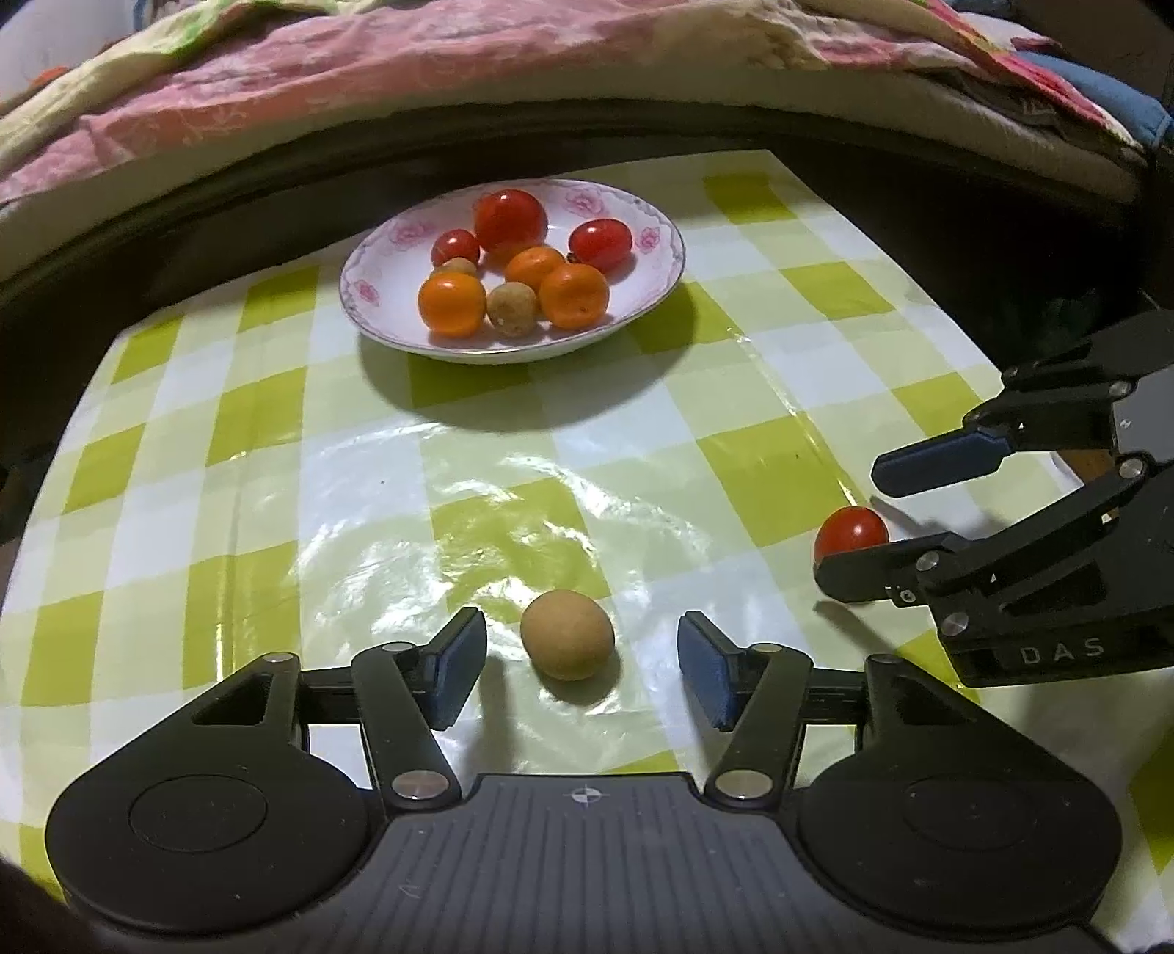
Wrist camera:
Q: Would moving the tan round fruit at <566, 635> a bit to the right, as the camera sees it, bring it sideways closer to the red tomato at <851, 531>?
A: yes
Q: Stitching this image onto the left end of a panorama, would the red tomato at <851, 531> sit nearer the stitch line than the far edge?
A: yes
